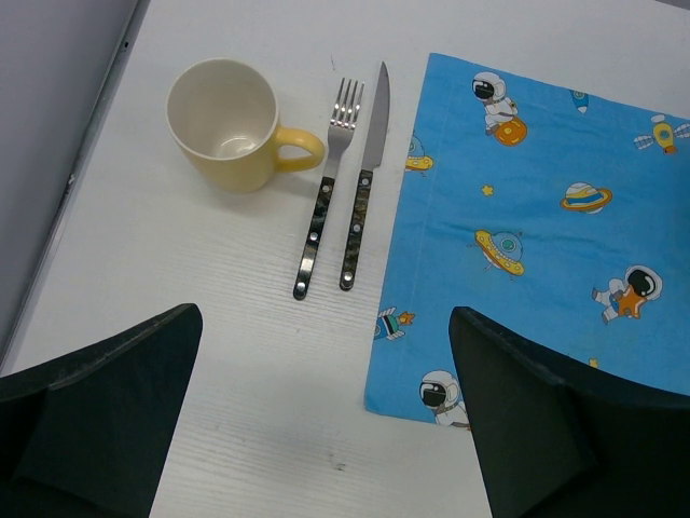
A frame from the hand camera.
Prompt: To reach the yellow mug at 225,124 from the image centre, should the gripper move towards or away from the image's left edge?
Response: Towards.

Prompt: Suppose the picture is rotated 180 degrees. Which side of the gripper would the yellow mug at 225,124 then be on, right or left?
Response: Right.

